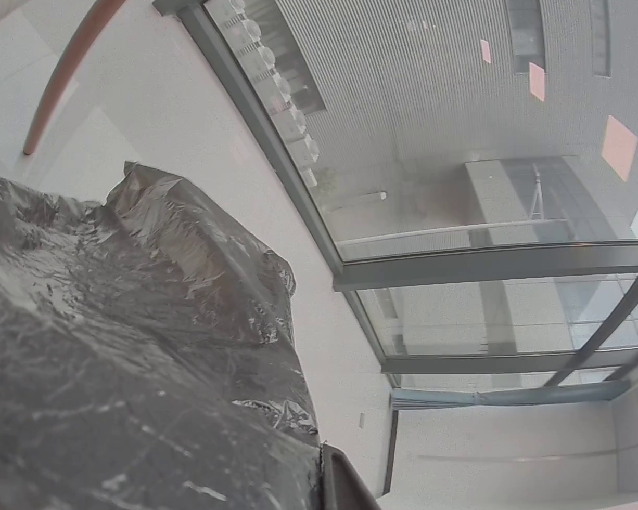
[request] Say which is more distant from the camera: the spot at (487, 224) or the spot at (134, 91). Answer in a sentence.
[reply] In this photo, of the spot at (487, 224) and the spot at (134, 91), the more distant one is the spot at (487, 224).
[request] How far off is the spot at (425, 194) from whoever took this picture (centimeters)? Answer in a sentence.
[reply] In camera coordinates, the spot at (425, 194) has a depth of 118 cm.
[request] Please report the distance between the lens and the spot at (499, 439). [centimeters] Answer in a sentence.
[reply] The spot at (499, 439) lies at roughly 236 cm from the camera.
[request] Looking at this photo, what's the depth of the spot at (481, 249) (centimeters)? Answer in a sentence.
[reply] By my estimate, the spot at (481, 249) is 133 cm from the camera.
[request] Judging from the image, how far is the spot at (134, 91) from the spot at (416, 174) (centimeters)? Answer in a sentence.
[reply] distance from the spot at (134, 91) to the spot at (416, 174) is roughly 102 cm
